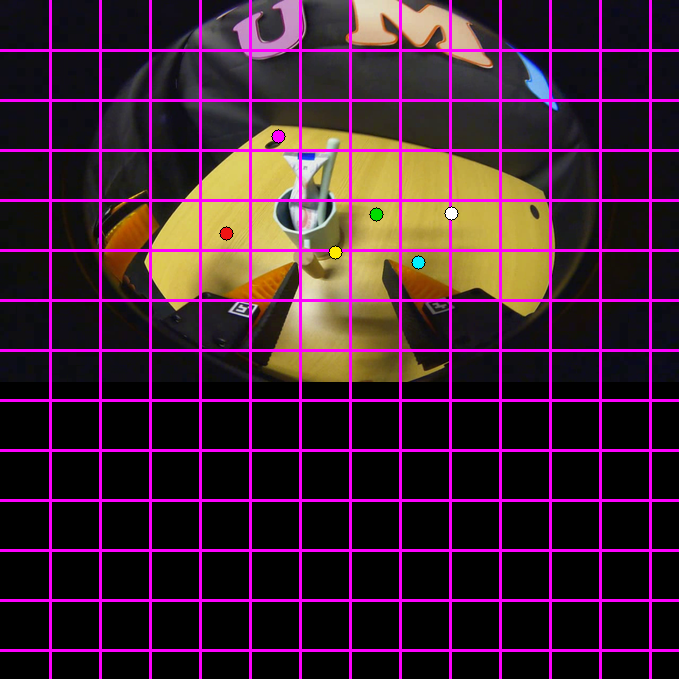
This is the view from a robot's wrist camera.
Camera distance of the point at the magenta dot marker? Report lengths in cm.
55.6 centimeters
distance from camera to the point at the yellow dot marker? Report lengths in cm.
27.1 centimeters
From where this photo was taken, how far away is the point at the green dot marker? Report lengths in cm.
31.9 centimeters
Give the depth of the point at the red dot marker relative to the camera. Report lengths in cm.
30.5 centimeters
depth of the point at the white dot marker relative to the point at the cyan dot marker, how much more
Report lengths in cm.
5.9 centimeters
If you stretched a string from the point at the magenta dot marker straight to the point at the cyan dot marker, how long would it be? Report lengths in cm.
60.2 centimeters
